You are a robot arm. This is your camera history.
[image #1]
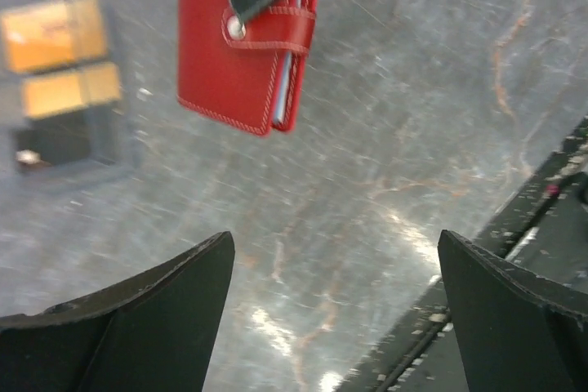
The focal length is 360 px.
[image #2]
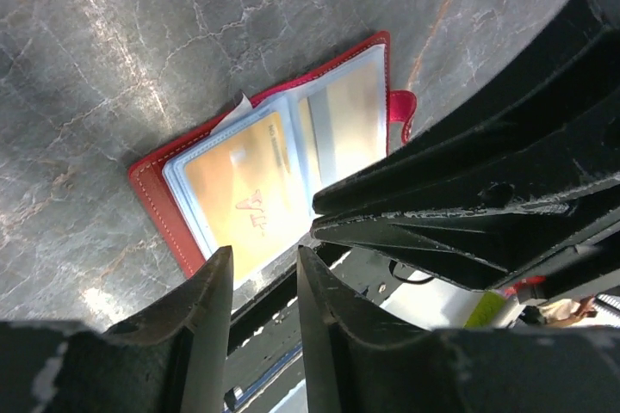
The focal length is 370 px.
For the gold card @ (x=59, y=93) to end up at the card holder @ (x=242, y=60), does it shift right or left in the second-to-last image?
right
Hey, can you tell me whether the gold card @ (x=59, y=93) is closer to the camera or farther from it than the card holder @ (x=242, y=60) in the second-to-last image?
farther
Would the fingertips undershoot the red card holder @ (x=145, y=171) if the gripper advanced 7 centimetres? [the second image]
No
